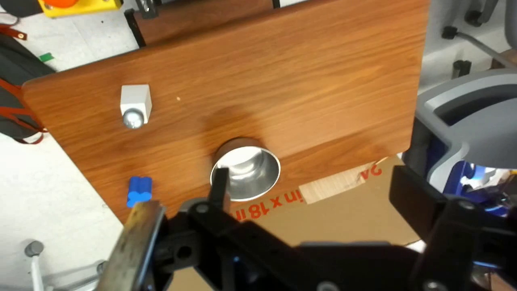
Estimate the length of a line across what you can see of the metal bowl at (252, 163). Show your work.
Physical size ~ 11.4 cm
Edges: (218, 149), (269, 190)
Size in pixels = sqrt((269 - 218)**2 + (190 - 149)**2) = 65 px
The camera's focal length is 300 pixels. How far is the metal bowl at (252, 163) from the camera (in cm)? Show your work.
Distance = focal length * physical size / size in pixels = 300 * 11.4 / 65 = 52.6 cm
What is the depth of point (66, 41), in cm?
101.3
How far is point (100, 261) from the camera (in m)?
1.673
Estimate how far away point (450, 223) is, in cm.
9.7
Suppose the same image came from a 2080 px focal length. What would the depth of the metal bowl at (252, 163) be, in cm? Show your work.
Distance = focal length * physical size / size in pixels = 2080 * 11.4 / 65 = 364.8 cm
